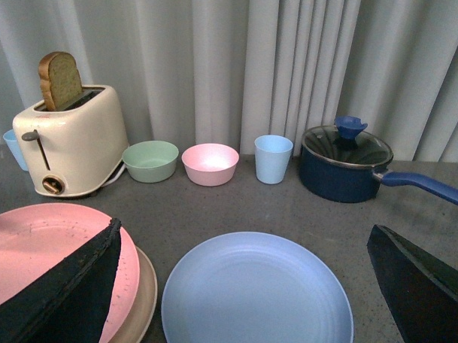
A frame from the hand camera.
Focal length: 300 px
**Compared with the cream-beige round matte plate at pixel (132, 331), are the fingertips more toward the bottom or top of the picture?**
The fingertips are closer to the top edge than the cream-beige round matte plate at pixel (132, 331).

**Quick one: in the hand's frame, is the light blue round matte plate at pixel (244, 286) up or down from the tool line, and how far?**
Shift 0.27m down.

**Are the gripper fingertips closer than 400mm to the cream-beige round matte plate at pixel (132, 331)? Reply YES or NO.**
YES.

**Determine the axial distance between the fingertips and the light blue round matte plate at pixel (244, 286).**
Roughly 0.19m ahead of the tips.

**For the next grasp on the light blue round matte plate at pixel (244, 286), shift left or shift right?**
Easy: right.

